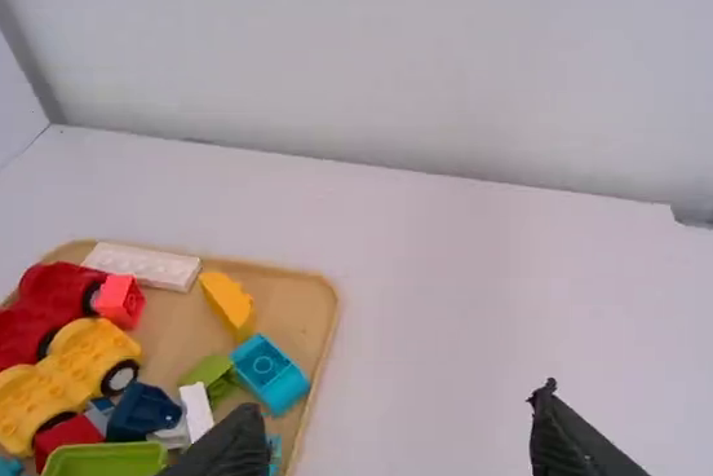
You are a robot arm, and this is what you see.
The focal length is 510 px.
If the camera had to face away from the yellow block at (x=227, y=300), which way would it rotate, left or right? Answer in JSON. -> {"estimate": "right"}
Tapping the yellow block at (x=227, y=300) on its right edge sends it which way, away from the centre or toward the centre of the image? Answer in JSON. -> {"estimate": "away from the centre"}
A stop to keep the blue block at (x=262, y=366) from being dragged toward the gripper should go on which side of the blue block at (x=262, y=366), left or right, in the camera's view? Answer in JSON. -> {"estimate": "right"}
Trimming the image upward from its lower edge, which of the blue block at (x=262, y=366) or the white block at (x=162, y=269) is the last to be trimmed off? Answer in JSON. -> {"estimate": "the white block"}
